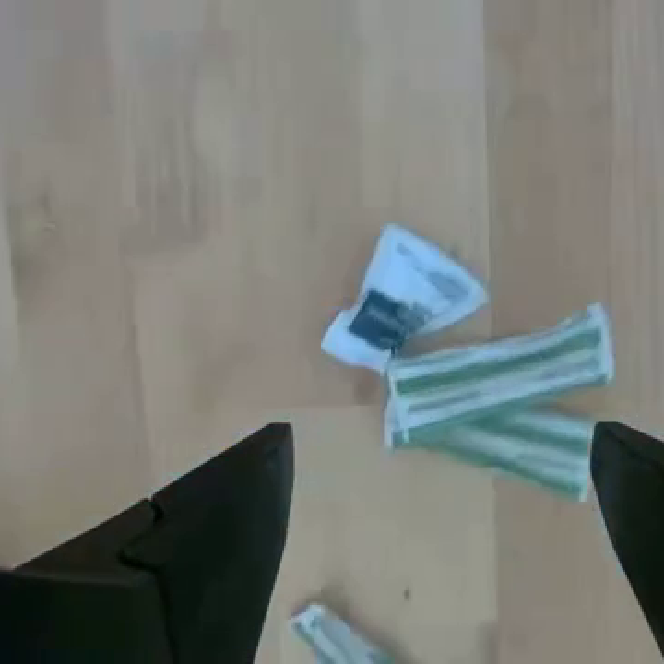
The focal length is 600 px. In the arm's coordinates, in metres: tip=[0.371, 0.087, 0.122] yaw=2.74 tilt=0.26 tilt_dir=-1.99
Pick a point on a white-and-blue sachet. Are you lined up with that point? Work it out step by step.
White-and-blue sachet: at (399, 307)
Spot straight below the gripper: (411, 359)
Error right in the image ≈ -0.005 m
Error up in the image ≈ 0.020 m
Image right, in the arm's axes = (cos(yaw), sin(yaw)) = (cos(2.74), sin(2.74)) = (-0.920, 0.391)
Image up, in the arm's axes = (-sin(yaw), cos(yaw)) = (-0.391, -0.920)
Move = error right × image right + error up × image up = -0.005 × (-0.920, 0.391) + 0.020 × (-0.391, -0.920) = (-0.003, -0.020) m
Goal = tip + move = (0.371, 0.087) + (-0.003, -0.020) = (0.368, 0.067) m
Length of the move = √((-0.003)² + (-0.020)²) = 0.02022 m
Lined up (within 0.02 m)? 0.02022 ≥ 0.02, so no
